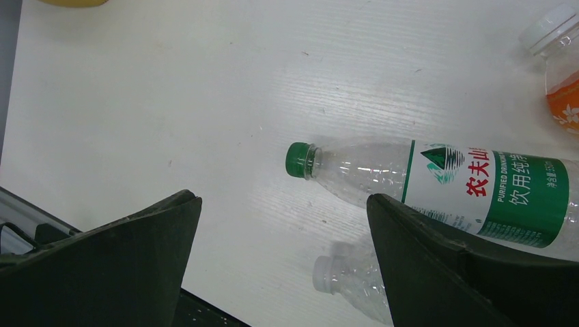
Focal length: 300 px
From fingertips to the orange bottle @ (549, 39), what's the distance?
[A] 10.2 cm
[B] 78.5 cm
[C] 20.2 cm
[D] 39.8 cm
C
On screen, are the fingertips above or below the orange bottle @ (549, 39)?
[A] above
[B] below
B
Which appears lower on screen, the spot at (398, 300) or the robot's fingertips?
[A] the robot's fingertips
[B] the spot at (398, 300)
B
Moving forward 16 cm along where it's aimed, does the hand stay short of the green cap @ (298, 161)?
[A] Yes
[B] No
B
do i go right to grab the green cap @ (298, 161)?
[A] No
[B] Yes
B
